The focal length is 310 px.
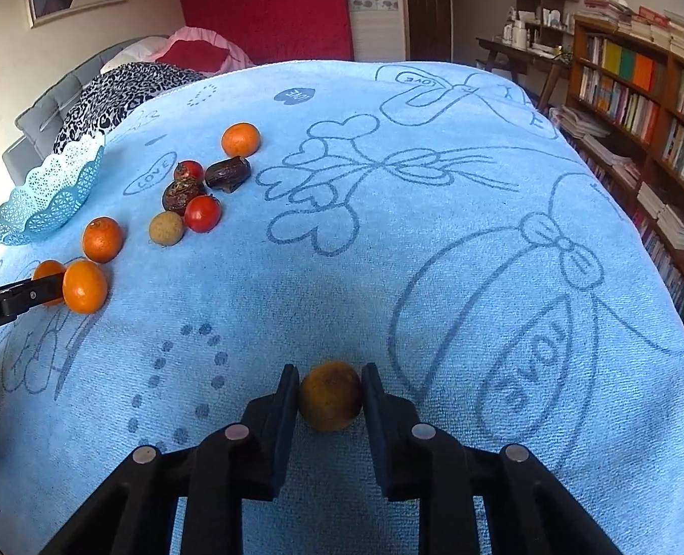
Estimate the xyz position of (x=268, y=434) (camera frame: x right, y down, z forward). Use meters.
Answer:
(-0.019, 0.042, 0.073)

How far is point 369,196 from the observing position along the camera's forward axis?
22.0 centimetres

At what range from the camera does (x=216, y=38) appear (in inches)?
66.27

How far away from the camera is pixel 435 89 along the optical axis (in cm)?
35.5

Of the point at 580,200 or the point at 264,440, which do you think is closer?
the point at 264,440

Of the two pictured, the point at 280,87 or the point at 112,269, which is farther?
the point at 280,87

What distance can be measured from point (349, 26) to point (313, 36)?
386 millimetres

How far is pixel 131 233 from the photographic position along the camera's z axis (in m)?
0.226

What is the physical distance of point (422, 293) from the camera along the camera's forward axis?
161 millimetres

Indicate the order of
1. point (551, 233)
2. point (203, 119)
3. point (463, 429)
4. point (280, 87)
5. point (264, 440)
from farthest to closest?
point (280, 87)
point (203, 119)
point (551, 233)
point (463, 429)
point (264, 440)

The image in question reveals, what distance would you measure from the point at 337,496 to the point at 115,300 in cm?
19.0

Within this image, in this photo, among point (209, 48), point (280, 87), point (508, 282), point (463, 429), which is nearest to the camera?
point (463, 429)

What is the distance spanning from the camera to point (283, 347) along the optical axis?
0.479ft

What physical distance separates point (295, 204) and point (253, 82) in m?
0.398

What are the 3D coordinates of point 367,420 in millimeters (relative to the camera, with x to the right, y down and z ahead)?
(9, 47, 94)

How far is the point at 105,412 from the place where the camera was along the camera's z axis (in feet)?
0.387

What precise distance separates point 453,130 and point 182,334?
0.312 meters

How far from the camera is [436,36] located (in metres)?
3.648

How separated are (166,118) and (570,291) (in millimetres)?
602

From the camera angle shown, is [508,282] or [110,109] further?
[110,109]

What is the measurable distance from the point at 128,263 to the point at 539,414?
28.0 cm

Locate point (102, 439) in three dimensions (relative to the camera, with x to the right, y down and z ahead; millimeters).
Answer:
(-123, 82, 107)

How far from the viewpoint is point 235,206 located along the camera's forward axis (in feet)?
0.758
